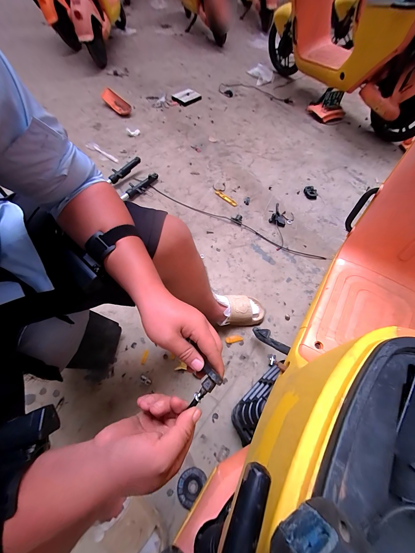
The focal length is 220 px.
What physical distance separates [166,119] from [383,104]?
1.428 m

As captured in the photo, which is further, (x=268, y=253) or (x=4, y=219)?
(x=268, y=253)

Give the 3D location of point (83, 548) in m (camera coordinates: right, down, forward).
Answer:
(-0.341, 0.750, 0.598)

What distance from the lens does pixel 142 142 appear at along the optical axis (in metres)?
1.446

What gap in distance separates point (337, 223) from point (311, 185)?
0.288 m

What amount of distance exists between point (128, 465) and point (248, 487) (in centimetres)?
13.1

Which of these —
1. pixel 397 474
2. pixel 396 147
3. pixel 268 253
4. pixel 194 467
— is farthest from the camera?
pixel 396 147

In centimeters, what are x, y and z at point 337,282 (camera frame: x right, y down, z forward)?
(39.5, 1.7, 65.8)

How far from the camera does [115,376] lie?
78.7cm

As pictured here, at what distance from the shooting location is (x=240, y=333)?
867 millimetres

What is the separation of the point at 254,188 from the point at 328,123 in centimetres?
107.4

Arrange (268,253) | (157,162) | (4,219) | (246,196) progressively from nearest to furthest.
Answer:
(4,219), (268,253), (246,196), (157,162)

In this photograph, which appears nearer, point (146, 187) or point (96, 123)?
point (146, 187)

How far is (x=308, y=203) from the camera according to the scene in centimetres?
122.2

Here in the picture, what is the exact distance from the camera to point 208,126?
59.59 inches

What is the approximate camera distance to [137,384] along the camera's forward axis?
77.3 centimetres

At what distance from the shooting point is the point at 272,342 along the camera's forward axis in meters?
0.743

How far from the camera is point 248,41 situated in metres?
1.866

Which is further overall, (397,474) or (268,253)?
(268,253)

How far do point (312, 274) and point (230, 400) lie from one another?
0.651 metres

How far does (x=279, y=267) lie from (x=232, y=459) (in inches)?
29.81

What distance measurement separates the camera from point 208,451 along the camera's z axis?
685mm

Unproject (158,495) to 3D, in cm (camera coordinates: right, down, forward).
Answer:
(-14.4, 64.3, 63.6)
